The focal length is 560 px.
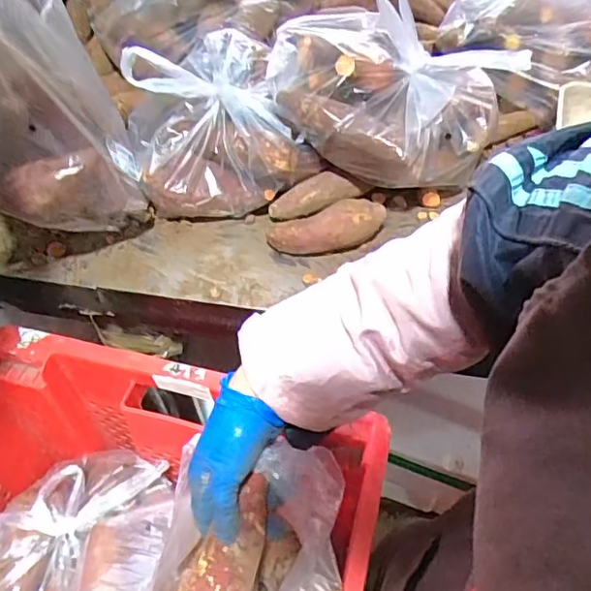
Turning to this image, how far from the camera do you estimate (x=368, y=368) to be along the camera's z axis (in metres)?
0.380

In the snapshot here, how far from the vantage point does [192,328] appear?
2.226 feet

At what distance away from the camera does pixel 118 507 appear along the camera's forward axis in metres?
0.568

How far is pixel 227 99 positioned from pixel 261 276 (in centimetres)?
19.7

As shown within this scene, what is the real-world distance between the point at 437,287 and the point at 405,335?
0.039 m

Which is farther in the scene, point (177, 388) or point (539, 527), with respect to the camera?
point (177, 388)

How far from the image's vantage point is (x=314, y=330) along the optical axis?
15.70 inches

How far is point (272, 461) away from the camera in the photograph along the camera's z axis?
417 mm

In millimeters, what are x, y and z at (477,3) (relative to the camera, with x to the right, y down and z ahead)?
(242, -390, 749)

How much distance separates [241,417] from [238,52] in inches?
17.34

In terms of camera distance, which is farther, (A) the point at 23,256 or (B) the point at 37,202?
(A) the point at 23,256

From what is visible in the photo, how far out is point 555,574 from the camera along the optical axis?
0.544ft

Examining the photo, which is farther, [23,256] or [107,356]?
[23,256]

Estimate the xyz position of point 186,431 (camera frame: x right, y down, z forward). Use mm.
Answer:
(-104, 130, 535)

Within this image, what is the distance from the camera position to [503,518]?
19.0 cm

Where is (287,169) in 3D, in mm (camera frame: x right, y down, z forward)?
(-9, -143, 634)

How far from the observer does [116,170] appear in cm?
59.1

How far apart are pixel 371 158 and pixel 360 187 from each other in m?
0.078

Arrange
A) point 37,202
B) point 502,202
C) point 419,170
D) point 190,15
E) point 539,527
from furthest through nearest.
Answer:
point 190,15, point 419,170, point 37,202, point 502,202, point 539,527

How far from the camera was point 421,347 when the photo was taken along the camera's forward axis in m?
0.369

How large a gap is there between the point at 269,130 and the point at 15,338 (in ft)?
1.131

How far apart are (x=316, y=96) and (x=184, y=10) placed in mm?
268

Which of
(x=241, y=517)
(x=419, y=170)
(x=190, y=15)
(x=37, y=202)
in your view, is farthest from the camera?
(x=190, y=15)
